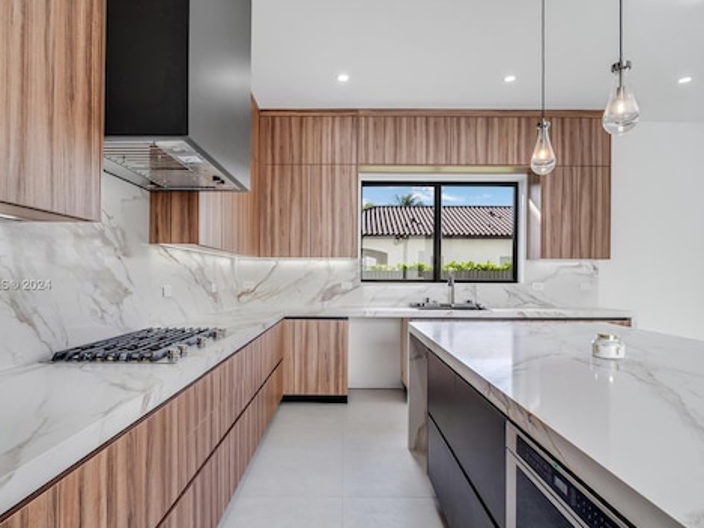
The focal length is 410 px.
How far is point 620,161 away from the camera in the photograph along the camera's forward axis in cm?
467

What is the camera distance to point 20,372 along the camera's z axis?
132 cm

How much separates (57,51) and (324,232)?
3.13 m

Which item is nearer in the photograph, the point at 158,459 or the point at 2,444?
the point at 2,444

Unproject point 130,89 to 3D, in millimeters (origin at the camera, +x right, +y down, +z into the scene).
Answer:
(-803, -625, 1505)

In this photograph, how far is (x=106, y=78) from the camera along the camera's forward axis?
4.95 feet

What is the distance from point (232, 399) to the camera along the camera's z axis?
6.73 feet

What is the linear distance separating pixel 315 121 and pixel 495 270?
99.7 inches

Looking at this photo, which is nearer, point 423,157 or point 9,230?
point 9,230

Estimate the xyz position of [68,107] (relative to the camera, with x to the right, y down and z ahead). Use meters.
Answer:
(-0.79, -0.43, 1.15)

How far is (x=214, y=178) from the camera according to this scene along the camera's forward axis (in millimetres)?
2155

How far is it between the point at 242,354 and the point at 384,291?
2.48m

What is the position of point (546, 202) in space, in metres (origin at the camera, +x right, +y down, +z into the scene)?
(1.93, -0.60, 4.22)

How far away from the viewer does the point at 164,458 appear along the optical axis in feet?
4.08

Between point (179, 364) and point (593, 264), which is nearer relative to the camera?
point (179, 364)

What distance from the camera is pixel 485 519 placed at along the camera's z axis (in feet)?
4.30

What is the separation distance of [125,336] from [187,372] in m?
0.80

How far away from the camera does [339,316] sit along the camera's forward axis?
390cm

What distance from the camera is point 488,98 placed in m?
3.96

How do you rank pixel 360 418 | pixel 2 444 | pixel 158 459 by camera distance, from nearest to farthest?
pixel 2 444
pixel 158 459
pixel 360 418

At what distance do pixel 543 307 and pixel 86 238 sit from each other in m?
4.25

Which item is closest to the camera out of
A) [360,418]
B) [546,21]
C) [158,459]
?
[158,459]

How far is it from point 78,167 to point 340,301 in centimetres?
346
